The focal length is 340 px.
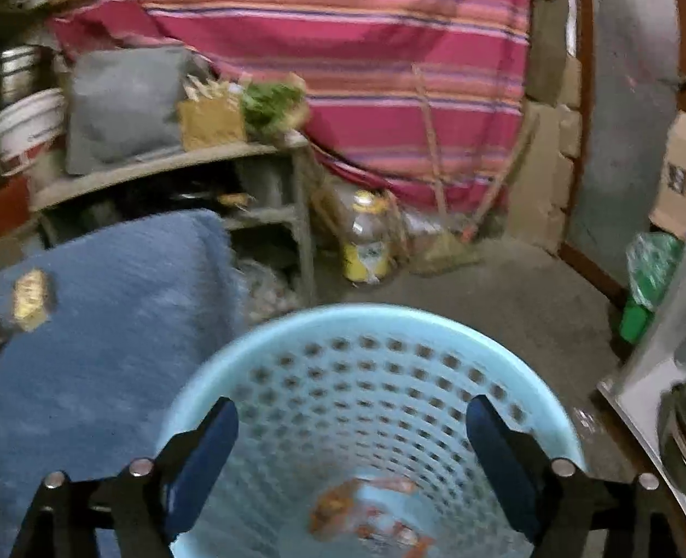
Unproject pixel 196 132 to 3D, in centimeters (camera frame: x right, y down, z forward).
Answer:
(-35.4, -36.1, 70.7)

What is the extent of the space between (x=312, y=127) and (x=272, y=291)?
0.59m

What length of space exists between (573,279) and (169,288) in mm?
1487

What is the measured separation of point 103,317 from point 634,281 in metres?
1.05

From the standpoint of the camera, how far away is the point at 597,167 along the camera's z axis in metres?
1.05

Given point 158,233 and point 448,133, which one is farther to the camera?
point 448,133

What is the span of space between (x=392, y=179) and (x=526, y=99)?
754 millimetres

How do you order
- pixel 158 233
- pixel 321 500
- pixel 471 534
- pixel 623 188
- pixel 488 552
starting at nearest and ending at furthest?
1. pixel 488 552
2. pixel 471 534
3. pixel 321 500
4. pixel 158 233
5. pixel 623 188

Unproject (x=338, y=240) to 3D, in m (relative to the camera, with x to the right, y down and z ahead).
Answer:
(-0.014, -0.132, 1.157)

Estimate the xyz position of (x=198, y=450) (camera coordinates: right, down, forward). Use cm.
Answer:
(-3.9, 4.5, 7.6)

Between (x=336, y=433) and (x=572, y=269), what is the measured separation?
56.97 inches

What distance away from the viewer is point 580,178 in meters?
1.14

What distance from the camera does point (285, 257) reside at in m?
1.09

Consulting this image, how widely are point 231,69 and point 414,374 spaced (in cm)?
108.2

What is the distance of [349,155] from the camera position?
47.22 inches

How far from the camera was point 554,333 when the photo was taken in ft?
3.13

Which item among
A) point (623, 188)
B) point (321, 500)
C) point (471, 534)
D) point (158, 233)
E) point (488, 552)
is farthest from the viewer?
point (623, 188)

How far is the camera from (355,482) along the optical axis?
1.042ft

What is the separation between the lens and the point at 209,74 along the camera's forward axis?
2.670 feet

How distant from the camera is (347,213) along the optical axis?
1.17 m

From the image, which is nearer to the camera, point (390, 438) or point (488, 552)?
point (488, 552)

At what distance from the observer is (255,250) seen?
1.05 meters

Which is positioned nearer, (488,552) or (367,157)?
(488,552)
